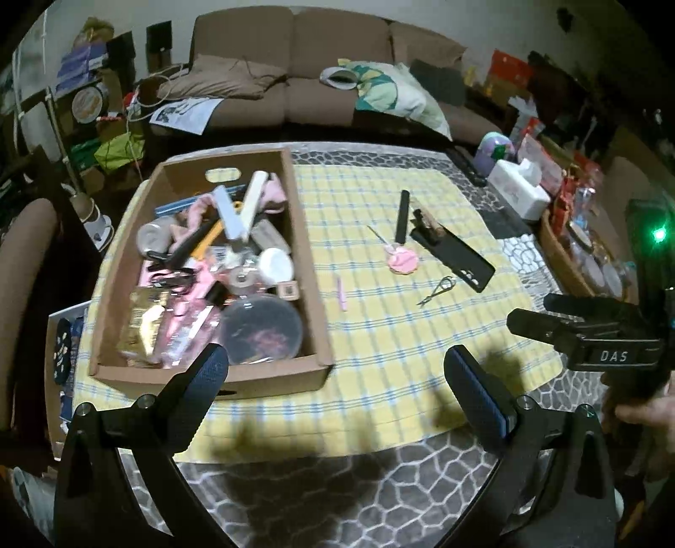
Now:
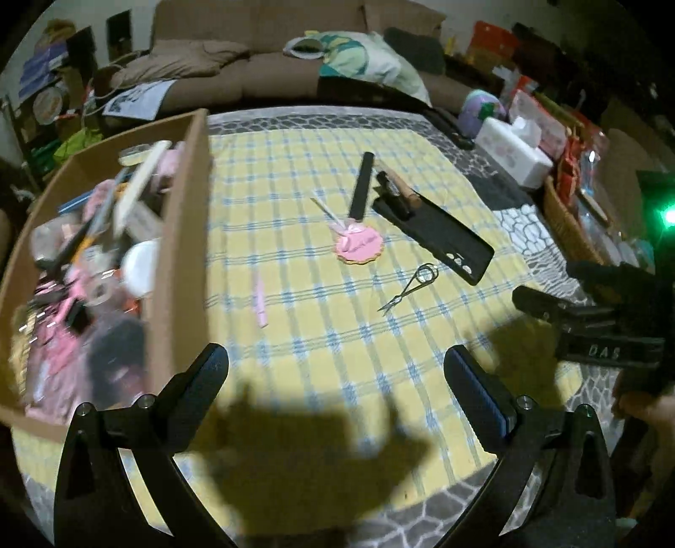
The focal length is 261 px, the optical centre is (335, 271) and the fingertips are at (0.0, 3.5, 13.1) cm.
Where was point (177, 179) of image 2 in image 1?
[294, 209]
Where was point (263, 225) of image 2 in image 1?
[336, 243]
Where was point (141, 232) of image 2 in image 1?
[265, 240]
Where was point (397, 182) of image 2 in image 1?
[428, 217]
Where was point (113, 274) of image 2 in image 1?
[253, 267]
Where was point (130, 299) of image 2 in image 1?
[264, 286]
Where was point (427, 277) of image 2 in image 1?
[447, 285]
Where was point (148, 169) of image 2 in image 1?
[257, 193]
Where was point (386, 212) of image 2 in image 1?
[420, 239]
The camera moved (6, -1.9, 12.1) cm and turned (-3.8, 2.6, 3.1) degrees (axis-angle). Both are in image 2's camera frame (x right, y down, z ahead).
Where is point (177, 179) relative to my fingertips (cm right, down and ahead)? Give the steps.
In image 1: (294, 209)
Lens distortion: too large to triangulate
Estimated depth ≈ 17.1 cm
Right of the camera ≈ -12.6 cm
Down from the camera ≈ -7.4 cm
From the fingertips = (right, down, depth) - fingertips = (-12.6, -7.4, 17.1) - (0.0, 3.5, 13.1) = (-12.6, -10.9, 4.0) cm
Between the fingers? no
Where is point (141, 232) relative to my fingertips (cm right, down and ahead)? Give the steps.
In image 1: (265, 240)
Lens distortion: too large to triangulate
Estimated depth ≈ 16.6 cm
Right of the camera ≈ -15.7 cm
Down from the camera ≈ -3.2 cm
From the fingertips = (right, down, depth) - fingertips = (-15.7, -3.2, 16.6) - (0.0, 3.5, 13.1) = (-15.7, -6.7, 3.5) cm
Between the fingers? no
